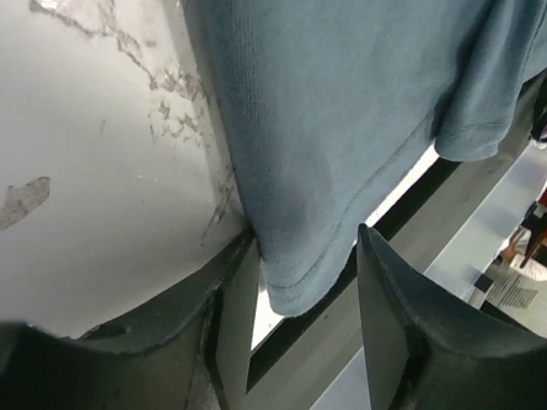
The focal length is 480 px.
Which would the camera see as farther away: the point at column 182, row 295 or the point at column 304, row 287?
The point at column 304, row 287
Which would the camera see as farther away: the point at column 413, row 23 or the point at column 214, row 152?
The point at column 413, row 23
Which would the camera see as farther away: the point at column 194, row 231 or the point at column 69, row 39?
The point at column 194, row 231
Give me the depth of the point at column 429, row 312. Give it in centimeters. Roughly is fine.
8 centimeters
Any idea how far the point at column 194, row 231 is from the point at column 182, row 295 (centimeters)? Roughly is fine.
4 centimeters
Any idea how far the point at column 304, row 287 is from the point at column 413, row 23 (centimeters)? Roughly is fine.
9 centimeters
What's the straight distance from the point at column 214, row 152 over to the point at column 429, row 312 (centimeters)? Roughly is fine.
6 centimeters
